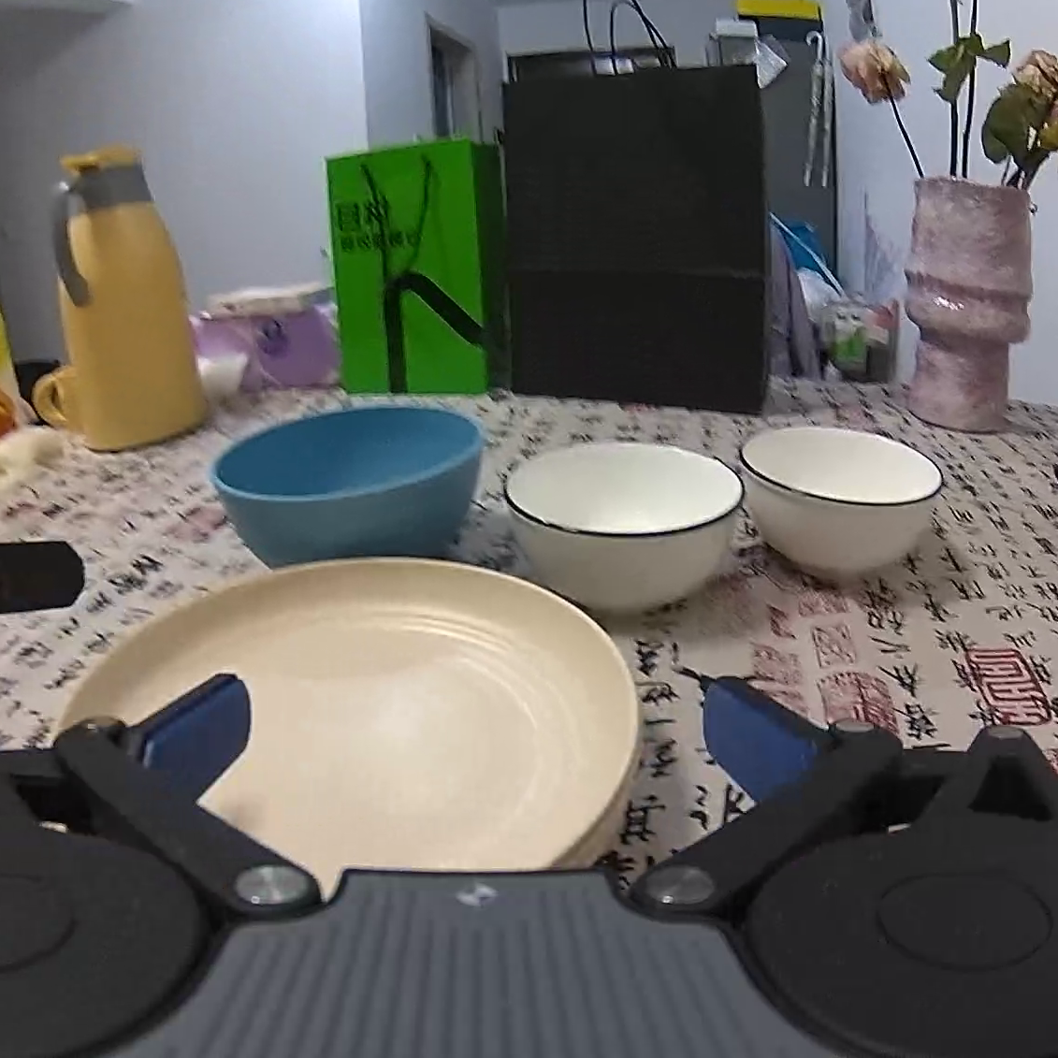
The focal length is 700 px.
Of the two upright gridlines in a rule-of-thirds overlay, which one, left or right, is closer to the yellow jug? -> left
Which side should I shove the blue bowl near (324, 506) from, right or left, so it slides out of the frame across the more distant side edge? -> left
